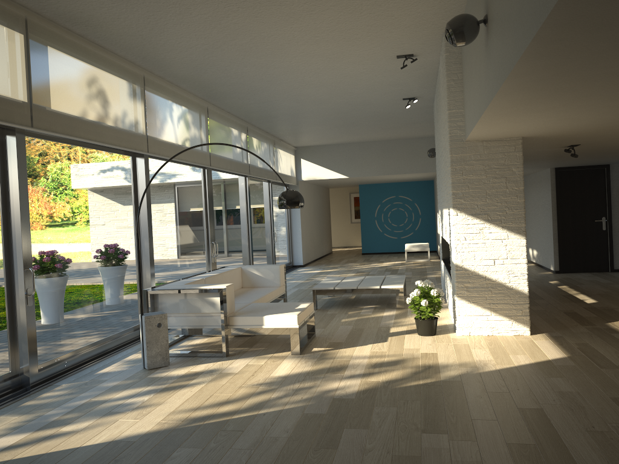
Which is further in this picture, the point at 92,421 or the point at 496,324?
the point at 496,324

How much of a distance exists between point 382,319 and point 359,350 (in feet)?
4.88

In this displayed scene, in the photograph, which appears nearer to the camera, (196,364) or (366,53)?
(196,364)

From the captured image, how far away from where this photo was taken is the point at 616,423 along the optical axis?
3076 millimetres

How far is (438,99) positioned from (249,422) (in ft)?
17.0

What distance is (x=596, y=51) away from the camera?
241 cm

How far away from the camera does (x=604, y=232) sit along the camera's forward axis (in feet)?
31.9

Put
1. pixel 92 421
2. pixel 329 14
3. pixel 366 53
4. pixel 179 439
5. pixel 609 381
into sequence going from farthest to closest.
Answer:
pixel 366 53 → pixel 329 14 → pixel 609 381 → pixel 92 421 → pixel 179 439

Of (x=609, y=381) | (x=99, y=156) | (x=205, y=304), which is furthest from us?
(x=99, y=156)

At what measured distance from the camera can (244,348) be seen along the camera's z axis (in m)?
5.30

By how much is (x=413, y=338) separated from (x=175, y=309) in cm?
237

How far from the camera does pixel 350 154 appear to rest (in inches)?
524

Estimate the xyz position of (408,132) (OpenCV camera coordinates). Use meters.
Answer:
(2.22, -2.07, 12.01)

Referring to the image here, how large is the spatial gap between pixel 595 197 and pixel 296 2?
7632 mm

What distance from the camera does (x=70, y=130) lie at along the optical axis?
477 centimetres

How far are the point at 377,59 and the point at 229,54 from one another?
1.71m

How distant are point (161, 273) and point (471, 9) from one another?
4421 millimetres

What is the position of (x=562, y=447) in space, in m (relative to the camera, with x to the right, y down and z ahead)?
(1.32, 1.17, 2.81)

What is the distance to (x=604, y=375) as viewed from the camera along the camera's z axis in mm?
3946

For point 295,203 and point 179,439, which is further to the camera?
point 295,203

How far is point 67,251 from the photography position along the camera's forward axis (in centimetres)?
490

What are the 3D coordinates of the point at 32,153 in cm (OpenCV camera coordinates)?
(-233, -60, 451)

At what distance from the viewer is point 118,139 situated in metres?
5.54
